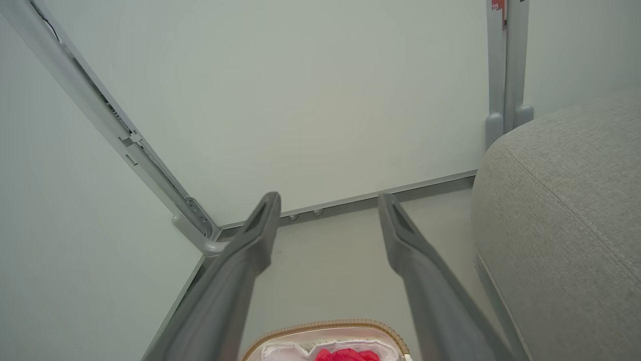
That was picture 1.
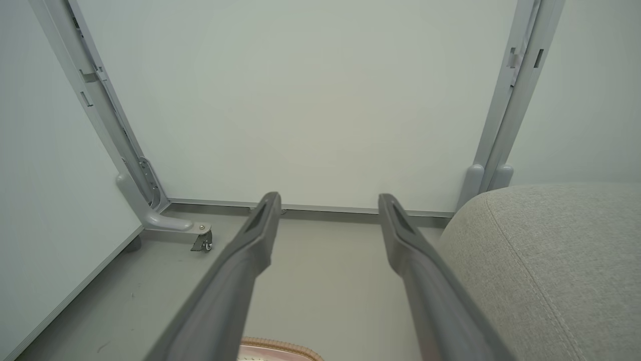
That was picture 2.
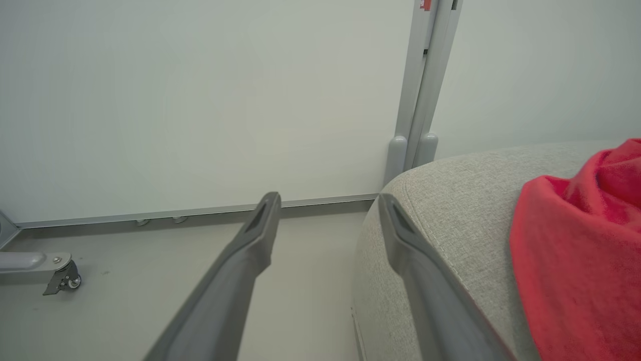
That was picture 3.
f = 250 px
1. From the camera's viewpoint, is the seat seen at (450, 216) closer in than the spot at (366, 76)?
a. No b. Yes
b.
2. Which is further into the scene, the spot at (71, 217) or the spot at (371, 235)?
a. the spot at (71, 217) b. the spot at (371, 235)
a.
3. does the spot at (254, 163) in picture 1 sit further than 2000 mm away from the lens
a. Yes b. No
b.
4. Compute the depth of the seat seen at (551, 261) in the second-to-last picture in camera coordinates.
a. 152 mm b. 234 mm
b.
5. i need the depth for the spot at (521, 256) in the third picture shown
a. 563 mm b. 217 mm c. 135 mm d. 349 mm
c.
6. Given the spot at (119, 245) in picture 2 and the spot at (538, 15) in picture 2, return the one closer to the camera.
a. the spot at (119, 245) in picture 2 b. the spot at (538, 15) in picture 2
b.
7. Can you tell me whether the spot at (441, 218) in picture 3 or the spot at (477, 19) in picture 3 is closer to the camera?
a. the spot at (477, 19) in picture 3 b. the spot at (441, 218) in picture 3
b.
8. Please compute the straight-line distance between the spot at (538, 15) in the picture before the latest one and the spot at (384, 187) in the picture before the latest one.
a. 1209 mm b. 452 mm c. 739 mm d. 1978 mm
b.
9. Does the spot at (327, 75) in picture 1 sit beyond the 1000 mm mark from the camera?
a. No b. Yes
a.
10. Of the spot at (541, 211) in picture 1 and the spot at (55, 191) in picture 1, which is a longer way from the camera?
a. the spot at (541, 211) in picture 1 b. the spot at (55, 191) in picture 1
b.
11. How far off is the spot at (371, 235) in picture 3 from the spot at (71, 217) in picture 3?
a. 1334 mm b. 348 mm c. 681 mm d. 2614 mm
c.
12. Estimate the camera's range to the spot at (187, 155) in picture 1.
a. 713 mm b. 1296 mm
a.
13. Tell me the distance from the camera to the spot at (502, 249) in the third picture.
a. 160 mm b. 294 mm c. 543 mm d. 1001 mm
a.
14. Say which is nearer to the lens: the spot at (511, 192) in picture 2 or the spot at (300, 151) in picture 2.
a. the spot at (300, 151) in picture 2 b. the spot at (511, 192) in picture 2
b.
